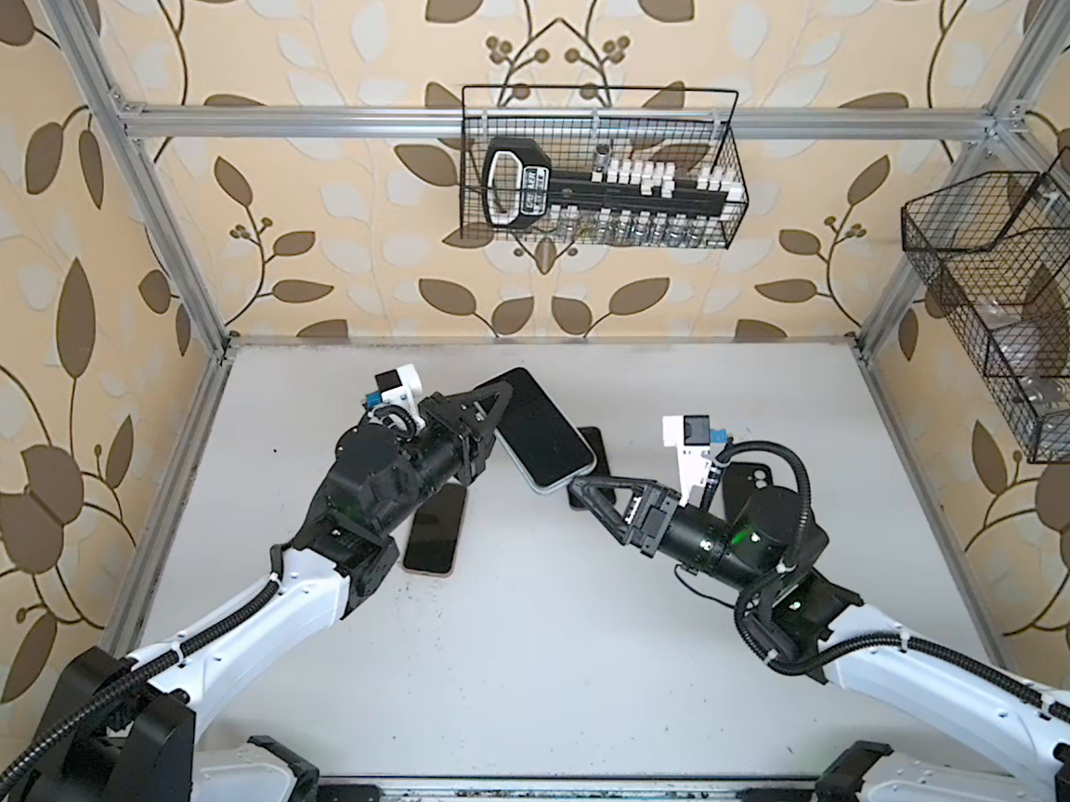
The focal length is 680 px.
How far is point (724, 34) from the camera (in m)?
0.861
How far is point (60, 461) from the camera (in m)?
0.866
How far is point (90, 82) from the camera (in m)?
0.877
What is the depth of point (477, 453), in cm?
70.1
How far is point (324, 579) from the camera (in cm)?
57.2
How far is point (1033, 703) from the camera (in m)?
0.462
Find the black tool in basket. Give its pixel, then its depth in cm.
(521, 189), 85.2 cm
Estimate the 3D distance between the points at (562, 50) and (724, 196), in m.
0.280
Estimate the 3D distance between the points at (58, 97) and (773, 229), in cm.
102.9
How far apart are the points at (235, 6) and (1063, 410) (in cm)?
100.1
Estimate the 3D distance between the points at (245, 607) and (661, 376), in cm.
87.0
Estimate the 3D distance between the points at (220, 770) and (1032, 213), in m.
1.069
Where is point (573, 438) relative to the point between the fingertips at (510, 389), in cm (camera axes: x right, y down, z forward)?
6.5, 5.2, -3.5
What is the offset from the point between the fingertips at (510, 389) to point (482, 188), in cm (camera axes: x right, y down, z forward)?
-3.3, -25.5, 10.8
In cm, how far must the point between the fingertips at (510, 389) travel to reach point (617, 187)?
29.8
